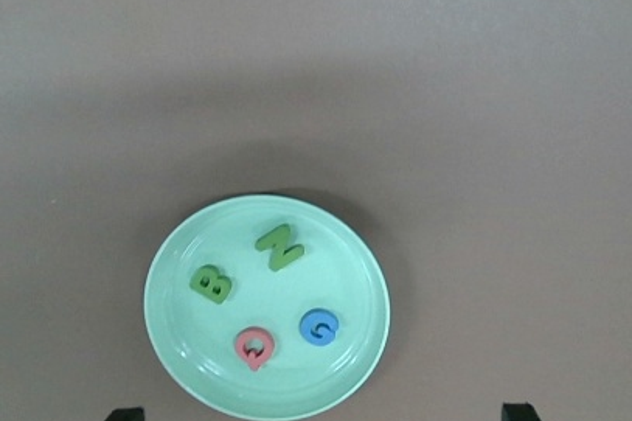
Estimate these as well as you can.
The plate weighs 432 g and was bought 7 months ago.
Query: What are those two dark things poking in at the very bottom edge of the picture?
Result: They look like the tips of the gripper's fingers.
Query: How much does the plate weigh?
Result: The plate weighs 432 g.
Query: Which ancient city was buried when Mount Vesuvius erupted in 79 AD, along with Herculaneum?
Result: Pompeii
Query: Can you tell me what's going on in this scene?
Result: A round mint-green plate sits on a plain greyish-brown surface, holding four small letter-shaped pieces. Two of the pieces are green, one is blue and one is a pinkish red. Two dark tips poke in along the bottom edge of the photo, probably parts of a gripper.
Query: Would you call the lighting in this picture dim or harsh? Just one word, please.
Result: Dim
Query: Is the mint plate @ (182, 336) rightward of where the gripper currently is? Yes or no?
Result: No
